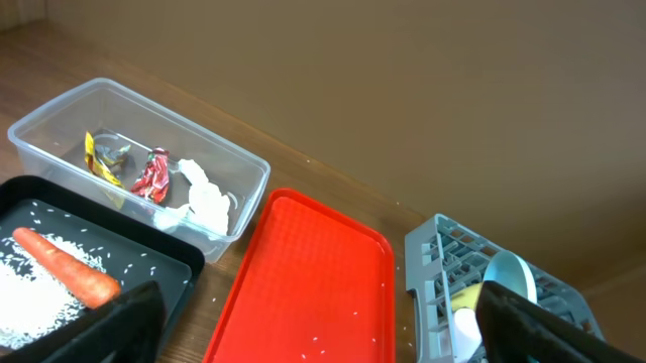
- the depth at the spot at pixel 582,265, in inches? A rough figure will do. Spell it out.
- thirty-seven inches
- the depth at the red tray near 314,272, in inches? A rough figure will do. Spell it out.
- twenty-three inches
- the depth at the spot at pixel 338,155, in inches? A rough figure will do. Spell it out.
- thirty-two inches
- the depth at the spot at pixel 465,33, in inches? A rough figure will do. Spell it out.
- twenty-three inches
- the depth at the spot at pixel 428,256, in inches? A rough figure will do. Spell it out.
- twenty-seven inches
